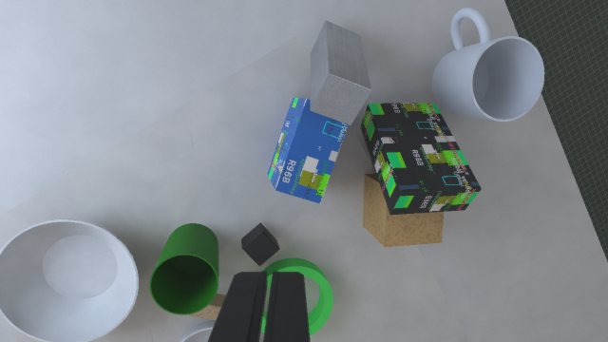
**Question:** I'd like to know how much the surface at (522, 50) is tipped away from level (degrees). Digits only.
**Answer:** 89

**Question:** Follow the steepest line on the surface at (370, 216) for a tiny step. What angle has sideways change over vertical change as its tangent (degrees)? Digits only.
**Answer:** 0

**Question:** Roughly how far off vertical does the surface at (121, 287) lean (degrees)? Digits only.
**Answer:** 45

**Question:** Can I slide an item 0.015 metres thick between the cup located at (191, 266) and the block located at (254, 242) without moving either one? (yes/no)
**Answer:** yes

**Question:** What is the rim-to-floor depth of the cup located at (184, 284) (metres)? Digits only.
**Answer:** 0.084

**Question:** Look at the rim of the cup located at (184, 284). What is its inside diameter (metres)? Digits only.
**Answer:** 0.059

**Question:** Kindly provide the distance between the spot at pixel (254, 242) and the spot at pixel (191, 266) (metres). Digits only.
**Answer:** 0.082

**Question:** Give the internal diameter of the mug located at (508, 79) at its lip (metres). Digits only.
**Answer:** 0.080

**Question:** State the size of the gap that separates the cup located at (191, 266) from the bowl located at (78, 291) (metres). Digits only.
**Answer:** 0.021

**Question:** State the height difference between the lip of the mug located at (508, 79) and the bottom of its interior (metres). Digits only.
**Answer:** 0.080

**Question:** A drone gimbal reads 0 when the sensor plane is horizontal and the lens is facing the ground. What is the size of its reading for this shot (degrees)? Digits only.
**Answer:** 16

